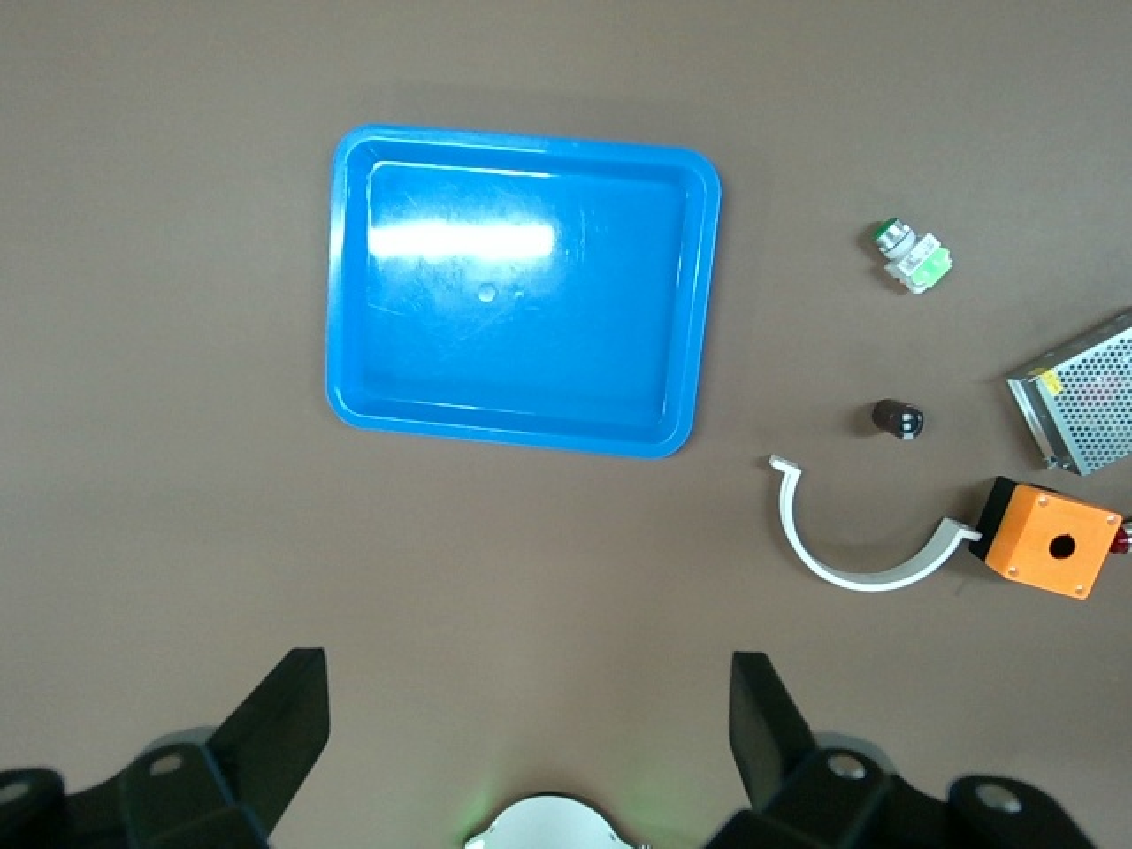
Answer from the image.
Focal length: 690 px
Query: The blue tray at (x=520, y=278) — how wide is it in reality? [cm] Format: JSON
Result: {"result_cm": 33.0}
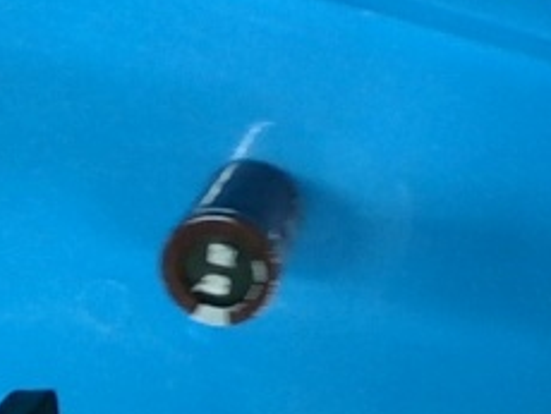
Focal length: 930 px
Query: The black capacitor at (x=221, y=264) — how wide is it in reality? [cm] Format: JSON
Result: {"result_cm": 2.6}
